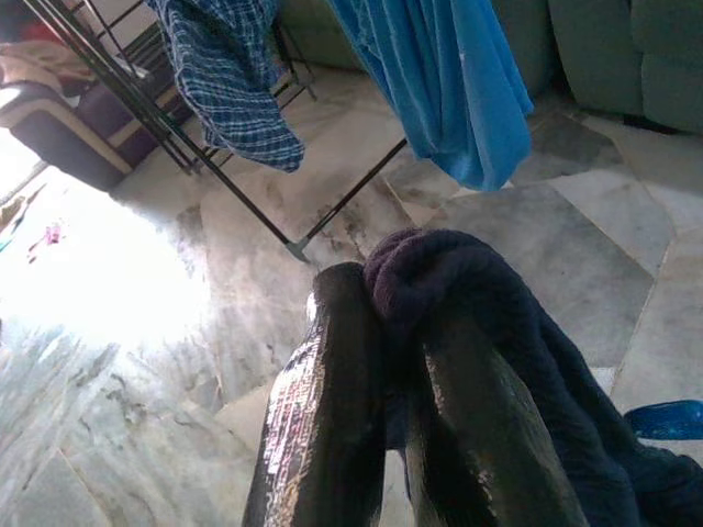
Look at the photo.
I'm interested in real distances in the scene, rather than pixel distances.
<question>Please compute the straight-line distance between the spot at pixel column 68, row 381 and the spot at pixel column 560, row 138. Use a full sentence.</question>
<answer>The distance of the spot at pixel column 68, row 381 from the spot at pixel column 560, row 138 is about 1430 mm.</answer>
<question>Is the spot at pixel column 560, row 138 less than 600 mm away from where the picture was taken?</question>
<answer>no</answer>
<question>Which object lies further away from the lens, the spot at pixel column 448, row 27 or the spot at pixel column 595, row 127? Use a full sentence.</question>
<answer>Between the spot at pixel column 448, row 27 and the spot at pixel column 595, row 127, the one lying at greater depth is the spot at pixel column 595, row 127.</answer>
<question>In terms of depth, which comes first from the camera: the spot at pixel column 646, row 307 or the spot at pixel column 68, row 381? Use a full sentence.</question>
<answer>Of the spot at pixel column 68, row 381 and the spot at pixel column 646, row 307, the one nearer the lens is the spot at pixel column 646, row 307.</answer>
